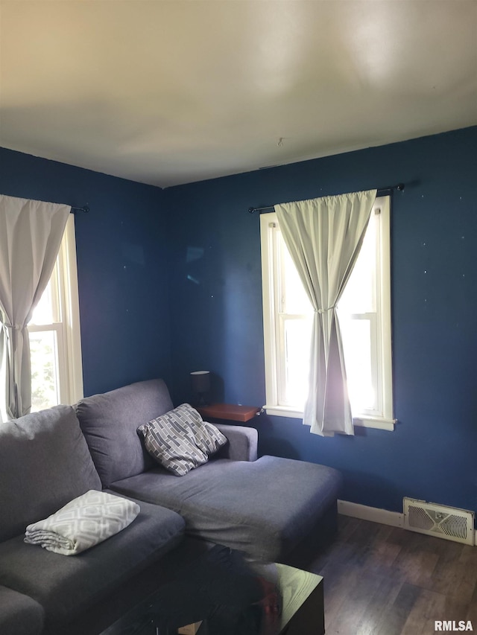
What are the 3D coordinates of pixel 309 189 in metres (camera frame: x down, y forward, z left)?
(-0.89, 3.31, -0.50)

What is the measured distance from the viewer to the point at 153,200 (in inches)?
154

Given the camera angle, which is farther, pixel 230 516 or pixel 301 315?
pixel 301 315

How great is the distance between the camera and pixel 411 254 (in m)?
2.97

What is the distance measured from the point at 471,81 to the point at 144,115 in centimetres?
154

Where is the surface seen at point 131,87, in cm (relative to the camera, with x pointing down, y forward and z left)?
(-101, 208, 47)

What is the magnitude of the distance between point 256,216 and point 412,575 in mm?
2493

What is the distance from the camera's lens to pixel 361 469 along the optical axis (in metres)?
3.22

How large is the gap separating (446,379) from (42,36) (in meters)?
2.69

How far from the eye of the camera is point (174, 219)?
3.98m

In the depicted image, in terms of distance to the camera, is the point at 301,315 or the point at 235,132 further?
the point at 301,315

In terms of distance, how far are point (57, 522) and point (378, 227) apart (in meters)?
2.49

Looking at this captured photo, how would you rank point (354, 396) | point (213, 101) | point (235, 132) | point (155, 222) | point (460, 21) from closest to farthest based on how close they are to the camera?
1. point (460, 21)
2. point (213, 101)
3. point (235, 132)
4. point (354, 396)
5. point (155, 222)

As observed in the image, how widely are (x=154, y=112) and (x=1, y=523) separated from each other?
6.86 ft

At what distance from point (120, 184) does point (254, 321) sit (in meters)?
1.45

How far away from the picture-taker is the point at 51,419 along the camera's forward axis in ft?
8.61

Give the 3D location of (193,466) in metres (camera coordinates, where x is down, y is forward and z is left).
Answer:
(0.95, 3.04, 0.29)

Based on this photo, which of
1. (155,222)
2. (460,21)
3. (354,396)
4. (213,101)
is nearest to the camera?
(460,21)

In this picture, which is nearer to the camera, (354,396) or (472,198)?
(472,198)

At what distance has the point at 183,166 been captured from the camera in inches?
133

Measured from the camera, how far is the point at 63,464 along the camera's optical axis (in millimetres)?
2531

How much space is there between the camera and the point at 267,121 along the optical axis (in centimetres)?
257

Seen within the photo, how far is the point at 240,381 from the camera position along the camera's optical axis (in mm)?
3715
